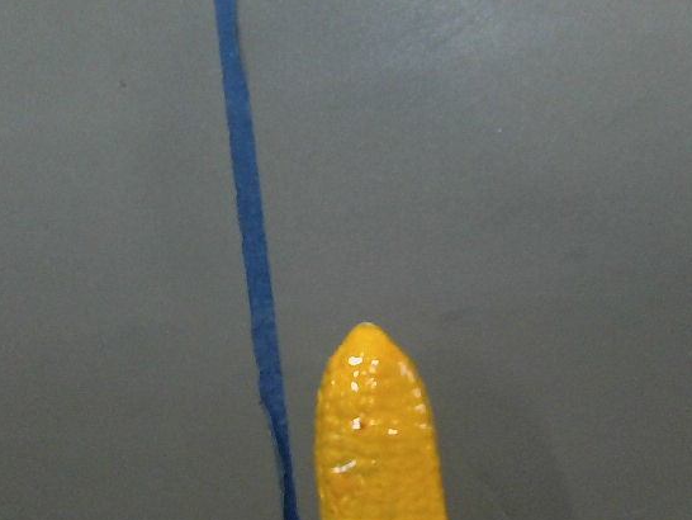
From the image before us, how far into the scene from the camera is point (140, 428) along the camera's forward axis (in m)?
0.225

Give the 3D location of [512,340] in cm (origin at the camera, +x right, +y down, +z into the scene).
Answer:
(6.0, 2.9, 21.1)

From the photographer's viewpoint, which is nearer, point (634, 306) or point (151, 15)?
point (634, 306)

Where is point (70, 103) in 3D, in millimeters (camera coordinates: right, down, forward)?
(-110, -63, 235)

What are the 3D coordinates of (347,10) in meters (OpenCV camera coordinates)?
(0.001, -0.094, 0.224)

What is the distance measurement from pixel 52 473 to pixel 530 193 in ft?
0.698

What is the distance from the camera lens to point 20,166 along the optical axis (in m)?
0.236

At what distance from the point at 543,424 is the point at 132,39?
21.4 cm

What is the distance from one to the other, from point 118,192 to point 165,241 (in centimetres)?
2.8

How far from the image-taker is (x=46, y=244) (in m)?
0.233

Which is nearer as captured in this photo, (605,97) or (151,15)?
(605,97)

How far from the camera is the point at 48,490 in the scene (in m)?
0.228

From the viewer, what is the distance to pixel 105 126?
23.3 cm

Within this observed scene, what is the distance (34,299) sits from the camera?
0.233 m

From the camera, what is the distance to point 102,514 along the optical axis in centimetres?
22.5

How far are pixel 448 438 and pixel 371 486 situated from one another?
44 millimetres

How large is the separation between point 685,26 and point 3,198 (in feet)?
0.876

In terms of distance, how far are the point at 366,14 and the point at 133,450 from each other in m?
0.189

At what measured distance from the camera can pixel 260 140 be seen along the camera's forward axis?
0.226 meters

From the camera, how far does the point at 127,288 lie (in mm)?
229
